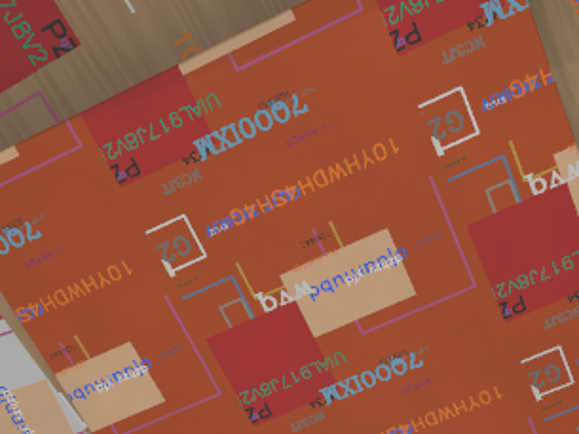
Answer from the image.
In three-dimensional space, how far apart are the spot at pixel (18, 256) and the box at (325, 268)?
Answer:
around 134 mm
What's nearer the camera in this picture, the spot at pixel (90, 131) or the spot at pixel (21, 330)?
Answer:
the spot at pixel (90, 131)
what depth is the spot at pixel (18, 256) at
Answer:
around 319 mm
Give me the range from the camera to the box at (325, 268).
Answer:
around 317 mm
Estimate the distance between the camera and the spot at pixel (378, 158).
Answer:
around 305 mm
Quick check: how far is the spot at pixel (467, 90) from the spot at pixel (90, 131)?
Answer:
around 156 mm
Could you estimate how far the spot at pixel (467, 90) is from the camera?
Answer:
around 298 mm
